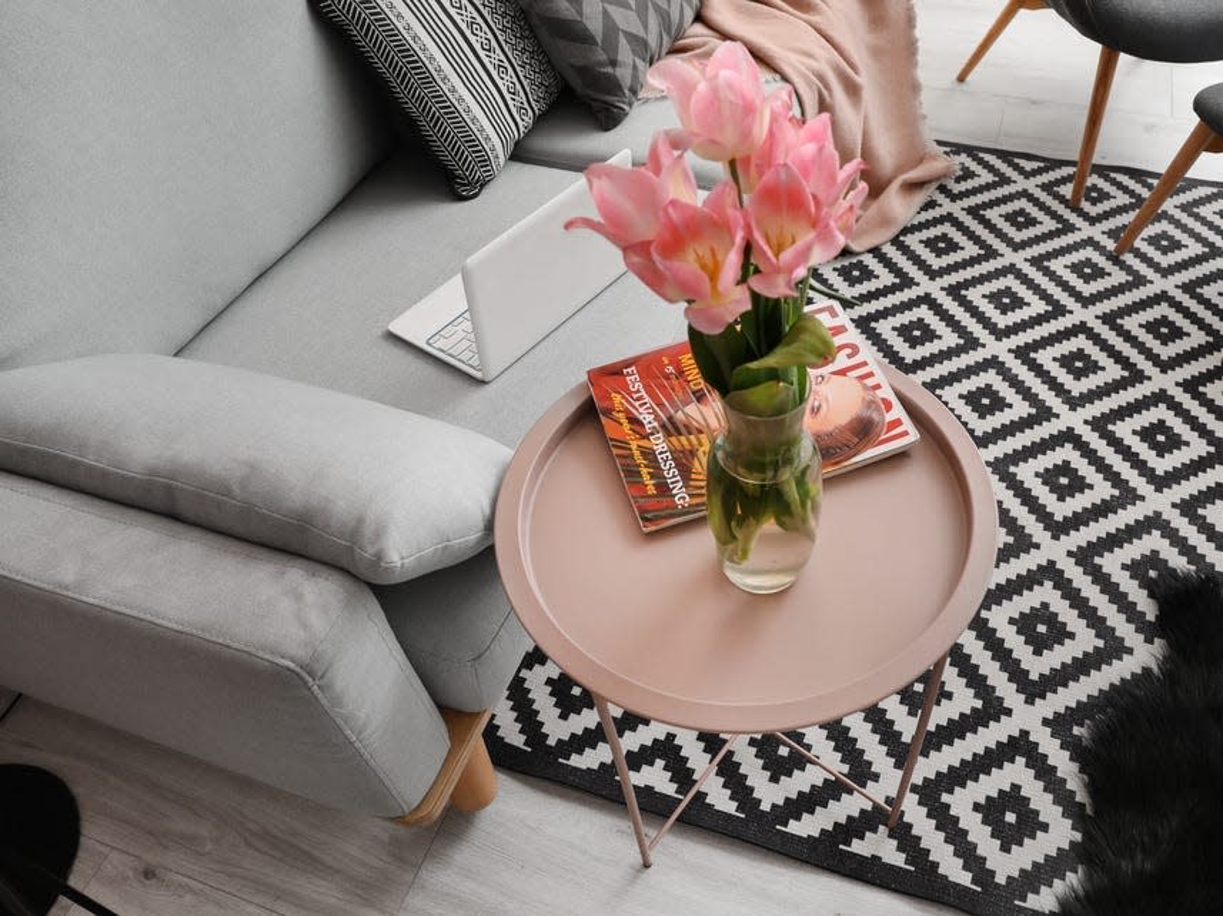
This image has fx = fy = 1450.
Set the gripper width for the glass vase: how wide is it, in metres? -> 0.08 meters
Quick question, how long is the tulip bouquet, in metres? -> 0.33 meters
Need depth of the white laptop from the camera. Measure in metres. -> 1.37 meters
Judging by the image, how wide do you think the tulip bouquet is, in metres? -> 0.18 meters
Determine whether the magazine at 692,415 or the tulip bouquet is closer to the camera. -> The tulip bouquet
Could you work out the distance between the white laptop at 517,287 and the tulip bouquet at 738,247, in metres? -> 0.49 meters
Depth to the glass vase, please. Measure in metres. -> 1.08 meters
